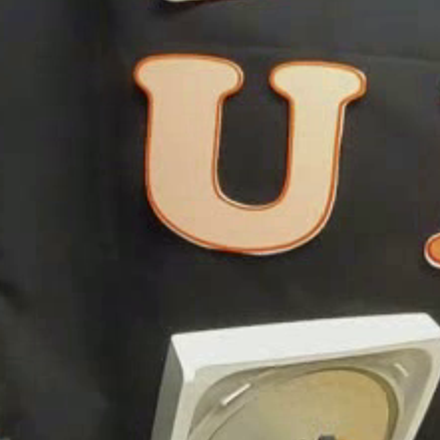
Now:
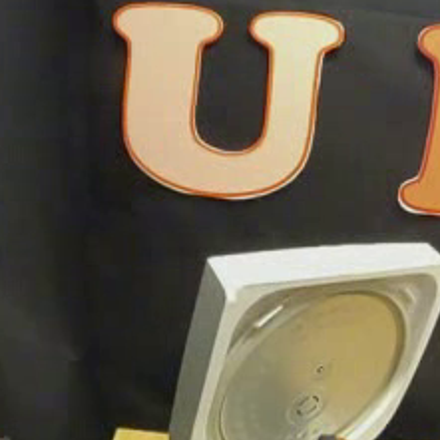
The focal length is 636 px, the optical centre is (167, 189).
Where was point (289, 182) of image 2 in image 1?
[312, 237]
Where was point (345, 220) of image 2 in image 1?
[370, 275]
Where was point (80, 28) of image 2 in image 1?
[104, 81]
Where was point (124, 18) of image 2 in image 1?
[145, 71]
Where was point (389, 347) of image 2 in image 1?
[380, 419]
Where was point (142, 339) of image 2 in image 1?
hidden
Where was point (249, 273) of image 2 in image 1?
[215, 353]
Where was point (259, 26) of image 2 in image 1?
[280, 77]
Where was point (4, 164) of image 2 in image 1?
[33, 214]
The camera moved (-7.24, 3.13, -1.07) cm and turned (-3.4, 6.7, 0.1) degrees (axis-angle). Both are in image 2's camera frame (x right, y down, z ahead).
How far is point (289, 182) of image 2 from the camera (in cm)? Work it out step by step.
Same point in image 1: (312, 237)
Lens distortion: too large to triangulate
Depth ≈ 87.3 cm
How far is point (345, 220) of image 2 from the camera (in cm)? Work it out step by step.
Same point in image 1: (370, 275)
Lens distortion: too large to triangulate
Depth ≈ 86.2 cm
